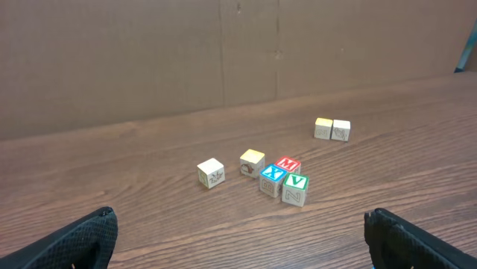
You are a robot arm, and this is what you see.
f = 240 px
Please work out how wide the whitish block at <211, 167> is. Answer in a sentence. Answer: It's about 4.1 cm across.
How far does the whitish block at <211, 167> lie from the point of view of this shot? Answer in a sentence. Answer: I'd estimate 36.2 cm.
